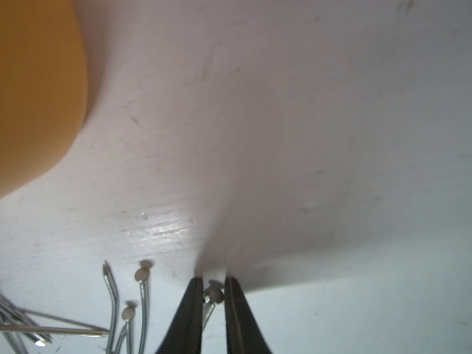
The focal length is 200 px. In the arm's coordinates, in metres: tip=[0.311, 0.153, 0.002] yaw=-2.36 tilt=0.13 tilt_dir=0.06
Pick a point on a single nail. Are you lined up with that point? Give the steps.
Single nail: pixel (214, 296)
Spot straight below the gripper: (214, 288)
Offset right in the picture ≈ 0.001 m
Offset up in the picture ≈ 0.002 m
Picture right, in the arm's axes = (cos(yaw), sin(yaw)) = (cos(-2.36), sin(-2.36)) = (-0.710, -0.704)
Picture up, in the arm's axes = (-sin(yaw), cos(yaw)) = (0.704, -0.710)
Move = offset right · picture right + offset up · picture up = 0.001 · (-0.710, -0.704) + 0.002 · (0.704, -0.710) = (0.001, -0.002) m
Goal = tip + move = (0.311, 0.153) + (0.001, -0.002) = (0.312, 0.151) m
Length of the move = √(0.001² + (-0.002)²) = 0.002 m
Lined up (within 0.02 m)? 0.002 < 0.02, so yes
